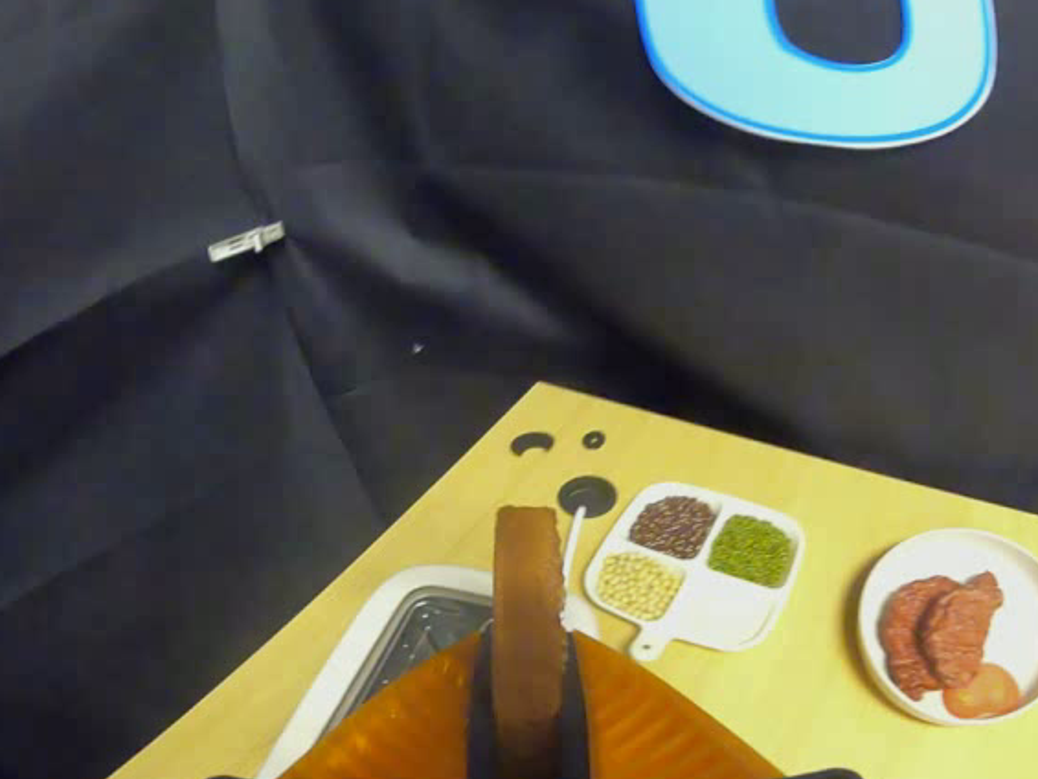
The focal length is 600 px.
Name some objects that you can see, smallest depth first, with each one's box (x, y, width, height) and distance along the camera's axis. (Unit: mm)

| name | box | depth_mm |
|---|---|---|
| brown cooked meat | [917, 571, 86, 118] | 325 |
| brown cooked meat | [878, 575, 83, 123] | 362 |
| white divided tray | [584, 481, 221, 180] | 401 |

